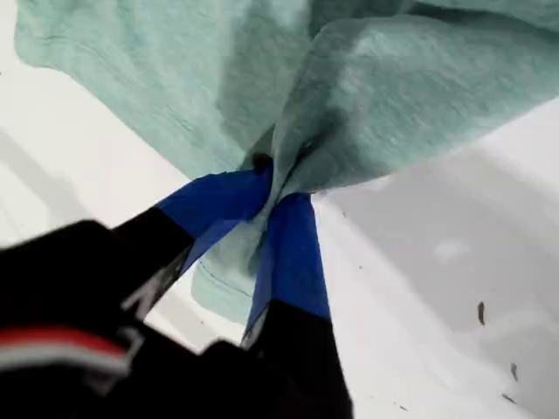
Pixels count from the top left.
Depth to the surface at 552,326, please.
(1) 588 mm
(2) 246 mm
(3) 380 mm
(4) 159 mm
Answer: (4)
